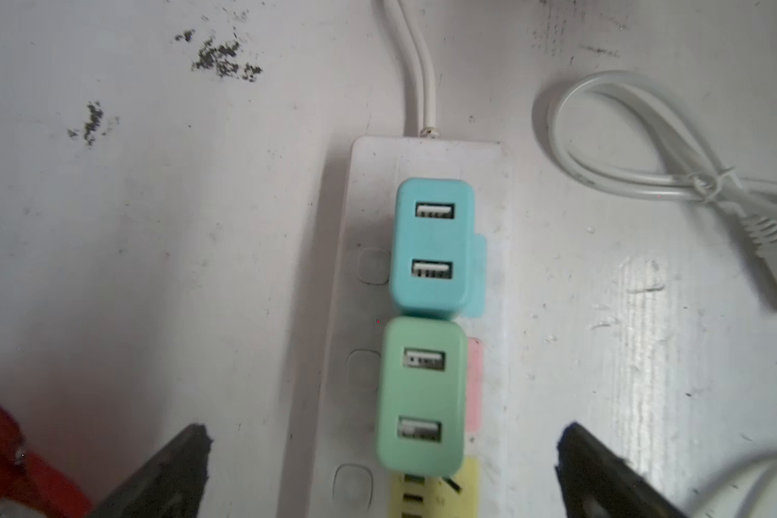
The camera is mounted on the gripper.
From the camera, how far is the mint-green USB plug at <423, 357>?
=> approx. 10.6 cm
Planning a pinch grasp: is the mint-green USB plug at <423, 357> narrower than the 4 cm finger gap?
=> yep
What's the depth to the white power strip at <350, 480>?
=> approx. 14.0 cm
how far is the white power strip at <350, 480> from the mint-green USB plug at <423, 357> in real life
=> approx. 7.0 cm
